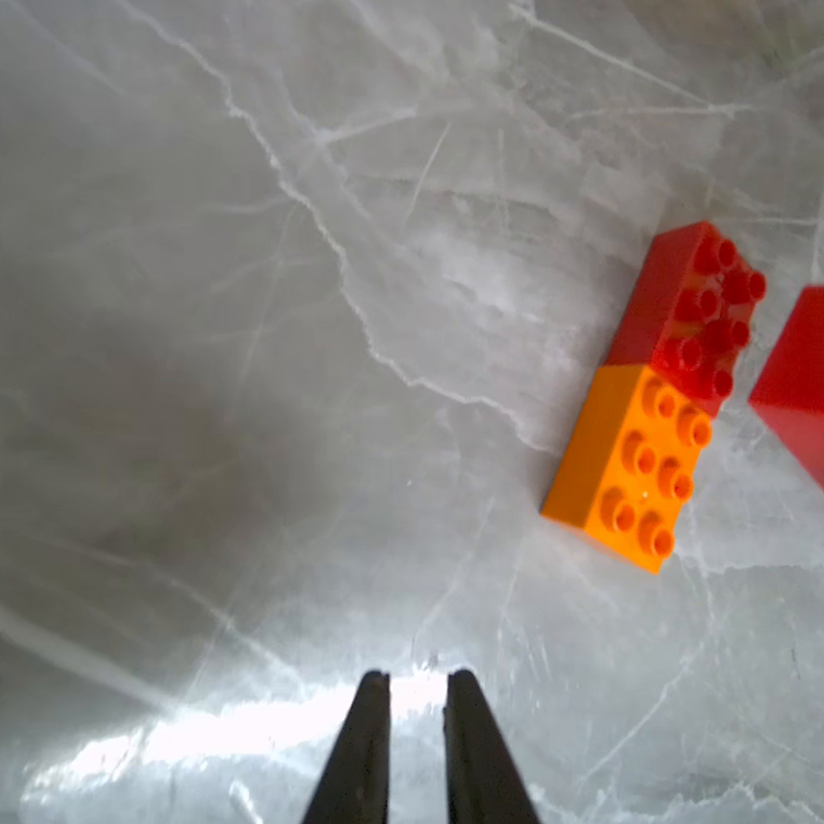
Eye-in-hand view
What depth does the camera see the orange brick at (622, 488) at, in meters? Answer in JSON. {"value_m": 0.153}
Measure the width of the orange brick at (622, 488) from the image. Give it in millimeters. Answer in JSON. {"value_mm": 37}
